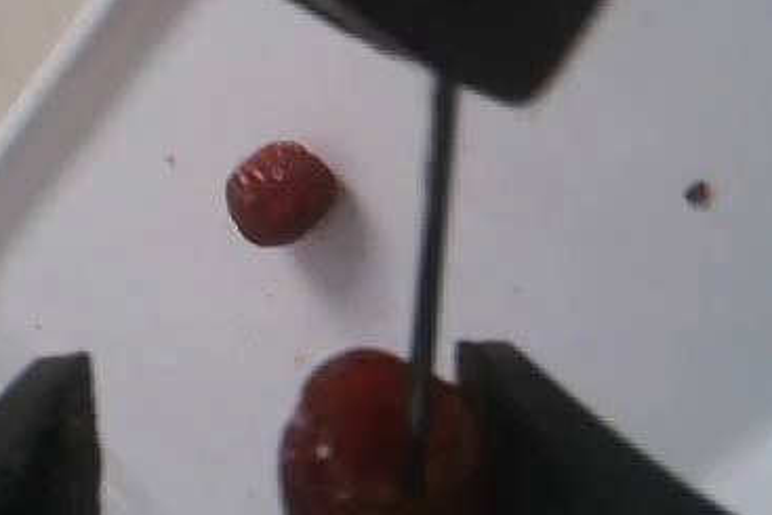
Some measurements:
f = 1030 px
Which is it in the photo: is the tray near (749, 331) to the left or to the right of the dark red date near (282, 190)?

Right

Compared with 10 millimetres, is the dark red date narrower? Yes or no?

No

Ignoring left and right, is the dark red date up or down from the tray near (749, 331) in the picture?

Up

